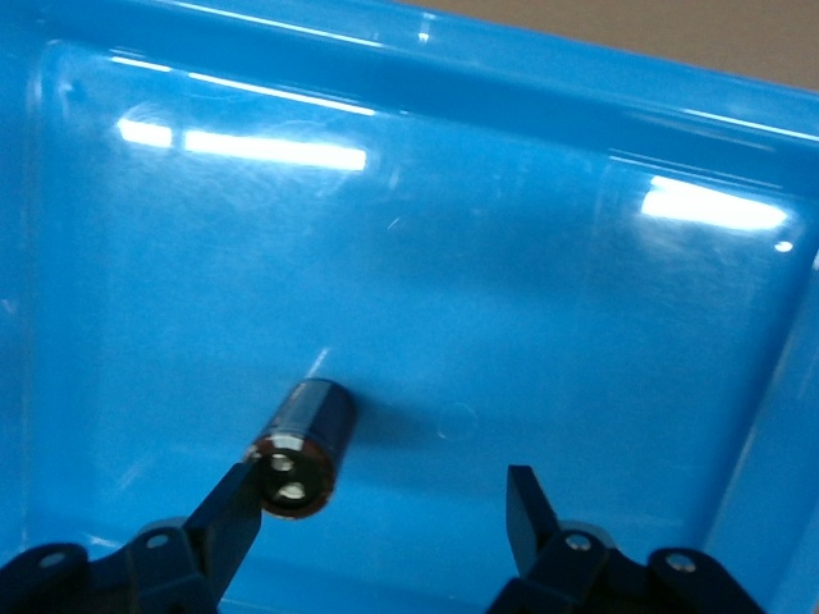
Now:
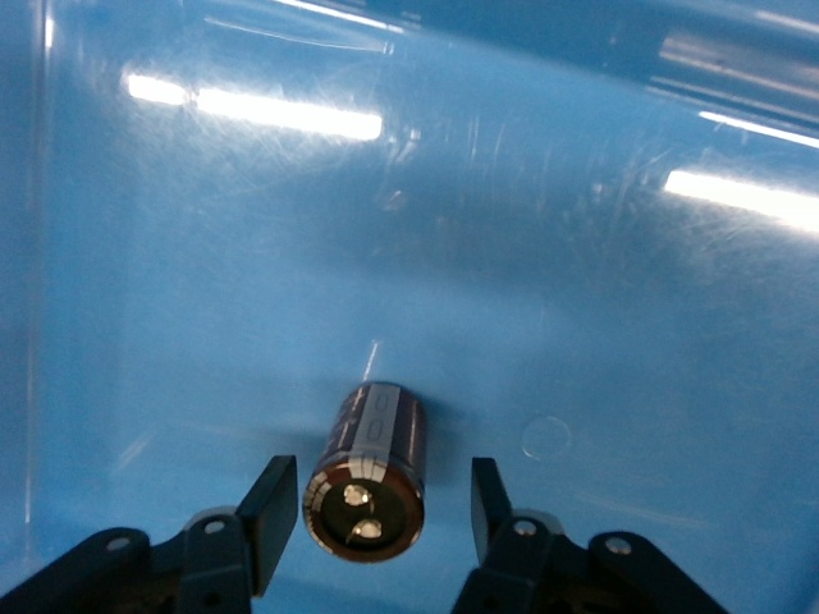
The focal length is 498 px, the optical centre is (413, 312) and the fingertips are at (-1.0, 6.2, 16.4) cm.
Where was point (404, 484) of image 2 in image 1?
[319, 453]
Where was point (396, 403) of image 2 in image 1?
[324, 394]
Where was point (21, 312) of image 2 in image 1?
[16, 335]
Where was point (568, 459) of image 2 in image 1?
[475, 439]
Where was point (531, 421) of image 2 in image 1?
[443, 407]
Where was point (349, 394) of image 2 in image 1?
[291, 389]
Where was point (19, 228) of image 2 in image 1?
[15, 261]
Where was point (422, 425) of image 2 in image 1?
[350, 412]
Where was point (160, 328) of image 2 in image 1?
[134, 342]
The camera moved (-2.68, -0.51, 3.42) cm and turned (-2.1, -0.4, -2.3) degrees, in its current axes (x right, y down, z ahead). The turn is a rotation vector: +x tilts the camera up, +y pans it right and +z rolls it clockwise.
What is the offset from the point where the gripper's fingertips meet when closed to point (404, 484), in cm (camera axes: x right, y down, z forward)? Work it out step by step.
Match in image 1: (319, 453)
Lens distortion: small
Corrected for the turn = (319, 453) rotated by (2.1, 0.4, 2.3) degrees = (318, 430)
Disparity in x = 318 - 404 = -86 px
Pixels from centre = 318 - 413 = -95 px
Depth = (focal length * move right - pixels from centre * move ahead) / disparity = (498 * (-2.68) - (-95) * 3.42) / (-86) = (-1334.64 - (-324.9)) / (-86) = -1009.74 / (-86) = 11.7 cm
Right of the camera = (x - centre x) * depth / focal length = (404 - 413) * 11.7 / 498 = -0.2 cm
Down from the camera = (y - centre y) * depth / focal length = (484 - 312) * 11.7 / 498 = 4.0 cm
From the fingertips = (right, down, depth) - fingertips = (-0.2, 4.0, 11.7) - (-1.0, 6.2, 16.4) = (0.8, -2.2, -4.7) cm
Is that point where the fingertips would close? no
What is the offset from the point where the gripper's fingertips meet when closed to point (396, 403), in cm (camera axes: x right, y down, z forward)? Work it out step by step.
Match in image 1: (324, 394)
Lens distortion: small
Corrected for the turn = (324, 394) rotated by (2.1, 0.4, 2.3) degrees = (325, 372)
Disparity in x = 325 - 396 = -71 px
Pixels from centre = 325 - 413 = -88 px
Depth = (focal length * move right - pixels from centre * move ahead) / disparity = (498 * (-2.68) - (-88) * 3.42) / (-71) = (-1334.64 - (-300.96)) / (-71) = -1033.68 / (-71) = 14.6 cm
Right of the camera = (x - centre x) * depth / focal length = (396 - 413) * 14.6 / 498 = -0.5 cm
Down from the camera = (y - centre y) * depth / focal length = (403 - 312) * 14.6 / 498 = 2.7 cm
From the fingertips = (right, down, depth) - fingertips = (-0.5, 2.7, 14.6) - (-1.0, 6.2, 16.4) = (0.5, -3.5, -1.8) cm
Is that point where the fingertips would close? no
